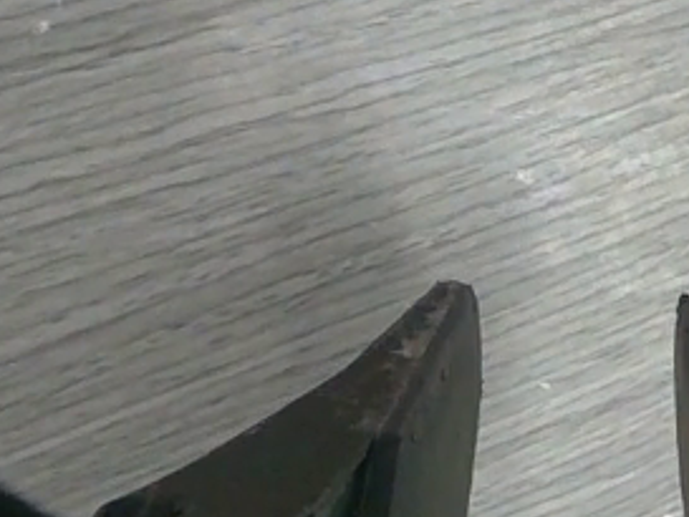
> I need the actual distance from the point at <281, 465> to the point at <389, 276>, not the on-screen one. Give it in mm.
Roughly 106 millimeters in a straight line.
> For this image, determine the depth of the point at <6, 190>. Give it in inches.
Maybe 7.1 inches.
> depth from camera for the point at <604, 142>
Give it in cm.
Somewhere near 19.6 centimeters.
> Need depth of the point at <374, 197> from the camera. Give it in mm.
About 191 millimeters.
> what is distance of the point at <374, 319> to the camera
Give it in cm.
Approximately 19.4 centimeters.
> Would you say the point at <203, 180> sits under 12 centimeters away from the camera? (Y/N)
N
